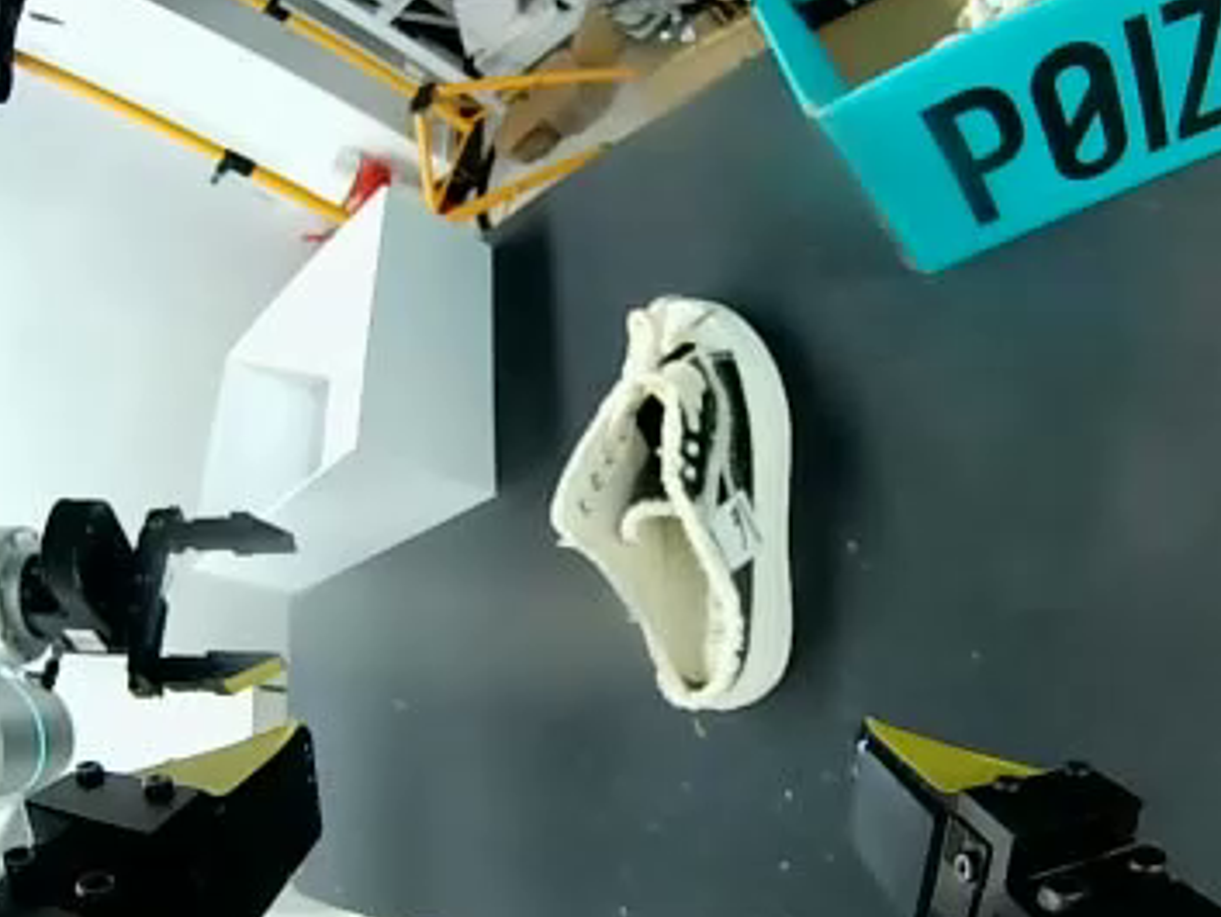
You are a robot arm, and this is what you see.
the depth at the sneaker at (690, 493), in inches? It's roughly 14.9 in from the lens.
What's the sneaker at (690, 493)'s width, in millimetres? Looks like 140 mm.
